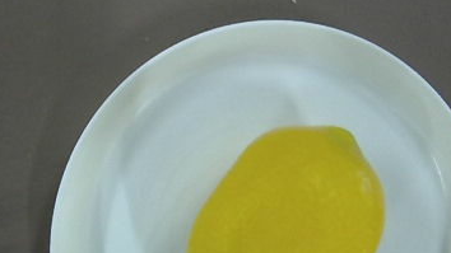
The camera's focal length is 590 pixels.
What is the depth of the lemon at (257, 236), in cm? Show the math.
Actual size ≈ 6.8 cm
Endpoints: (190, 236), (380, 236)
Size in the image = 380 − 190 = 190 px
Depth = focal length × actual size / size in the image = 590 × 6.8 / 190 = 21.1 cm
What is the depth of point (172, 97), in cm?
25.3
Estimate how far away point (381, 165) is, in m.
0.26
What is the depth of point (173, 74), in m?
0.25
